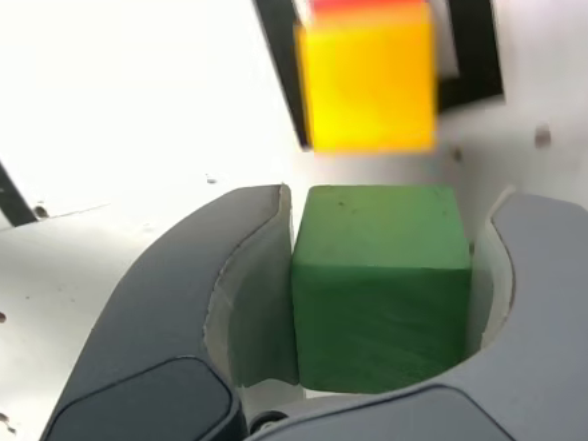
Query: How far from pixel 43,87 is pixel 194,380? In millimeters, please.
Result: 246 mm
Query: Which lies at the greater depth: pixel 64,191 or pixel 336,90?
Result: pixel 64,191
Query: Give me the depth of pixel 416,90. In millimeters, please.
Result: 162 mm
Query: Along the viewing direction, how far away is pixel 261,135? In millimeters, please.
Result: 264 mm
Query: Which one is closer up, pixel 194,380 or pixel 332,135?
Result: pixel 194,380
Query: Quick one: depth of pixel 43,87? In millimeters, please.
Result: 269 mm
